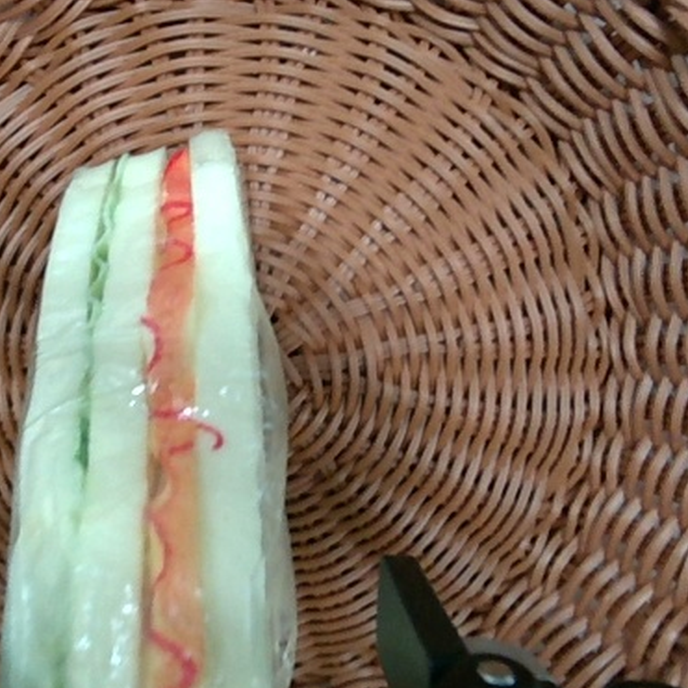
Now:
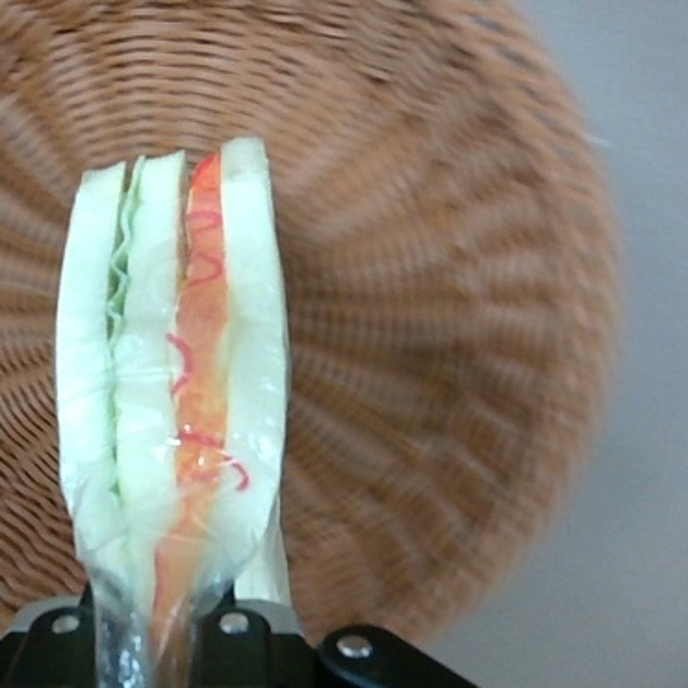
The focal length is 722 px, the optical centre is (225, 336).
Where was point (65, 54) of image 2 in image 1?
[100, 38]
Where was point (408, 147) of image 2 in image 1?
[541, 172]
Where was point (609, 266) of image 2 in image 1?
out of view
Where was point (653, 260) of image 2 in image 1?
out of view
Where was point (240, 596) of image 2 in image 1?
moved
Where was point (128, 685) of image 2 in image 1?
moved
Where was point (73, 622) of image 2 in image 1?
on the gripper
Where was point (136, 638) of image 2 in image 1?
moved
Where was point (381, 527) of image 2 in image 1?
hidden
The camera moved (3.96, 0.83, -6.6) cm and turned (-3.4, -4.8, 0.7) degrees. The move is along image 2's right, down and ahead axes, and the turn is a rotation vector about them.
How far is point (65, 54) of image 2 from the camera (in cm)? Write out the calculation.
In image 1: (100, 38)
Lens distortion: small
Without the rotation = (100, 38) rotated by (3.4, 4.8, -0.7) degrees = (155, -9)
Disparity in x = 155 - 65 = 90 px
Pixels from centre = 155 - 225 = -70 px
Depth = (focal length · move right - pixels from centre · move ahead) / disparity = (722 · 3.96 - (-70) · (-6.6)) / 90 = (2859.12 - 462) / 90 = 2397.12 / 90 = 26.6 cm
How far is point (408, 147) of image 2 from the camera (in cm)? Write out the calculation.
In image 1: (541, 172)
Lens distortion: small
Without the rotation = (541, 172) rotated by (3.4, 4.8, -0.7) degrees = (619, 114)
Disparity in x = 619 - 408 = 211 px
Pixels from centre = 619 - 225 = 394 px
Depth = (focal length · move right - pixels from centre · move ahead) / disparity = (722 · 3.96 - 394 · (-6.6)) / 211 = (2859.12 - (-2600.4)) / 211 = 5459.52 / 211 = 25.9 cm
